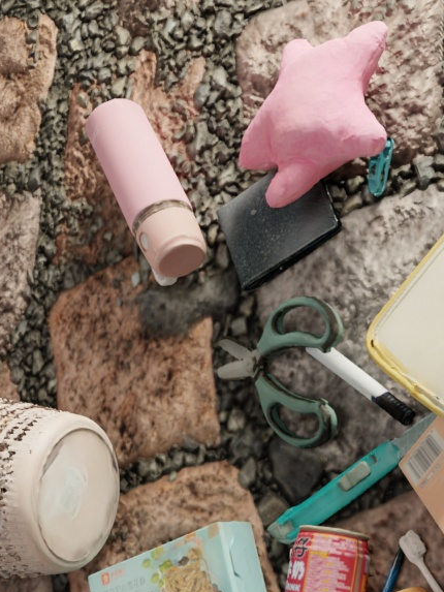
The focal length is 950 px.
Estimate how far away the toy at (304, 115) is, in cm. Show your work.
Edges: (292, 39), (291, 202)
Real span across the view ≈ 14.8 cm
Apparent span = √((292 - 291)² + (202 - 39)²) = 163 px
Depth = focal length × real span / apparent span = 950 × 14.8 / 163 = 86.3 cm
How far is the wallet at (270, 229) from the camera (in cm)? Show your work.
Edges: (229, 254), (325, 188)
Real span across the view ≈ 11.1 cm
Apparent span = √((325 - 229)² + (254 - 188)²) = 116 px
Depth = focal length × real span / apparent span = 950 × 11.1 / 116 = 90.9 cm
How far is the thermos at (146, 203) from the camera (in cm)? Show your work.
Edges: (103, 102), (189, 274)
Real span across the view ≈ 19.7 cm
Apparent span = √((189 - 103)² + (274 - 102)²) = 192 px
Depth = focal length × real span / apparent span = 950 × 19.7 / 192 = 97.5 cm
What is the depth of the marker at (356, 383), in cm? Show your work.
Edges: (314, 348), (414, 422)
Real span across the view ≈ 10.8 cm
Apparent span = √((414 - 314)² + (422 - 348)²) = 124 px
Depth = focal length × real span / apparent span = 950 × 10.8 / 124 = 82.7 cm
